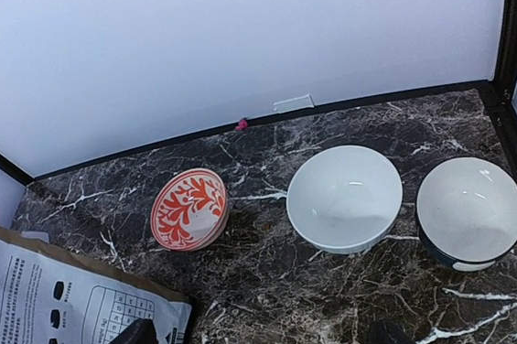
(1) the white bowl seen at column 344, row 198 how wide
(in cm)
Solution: Somewhere near 11.8 cm.
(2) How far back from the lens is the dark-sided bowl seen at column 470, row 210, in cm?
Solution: Close to 25.9 cm.
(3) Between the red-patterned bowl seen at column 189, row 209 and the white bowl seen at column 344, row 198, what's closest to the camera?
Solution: The white bowl, I think.
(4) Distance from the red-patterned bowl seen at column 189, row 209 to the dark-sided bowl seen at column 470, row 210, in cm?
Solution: That's roughly 35.2 cm.
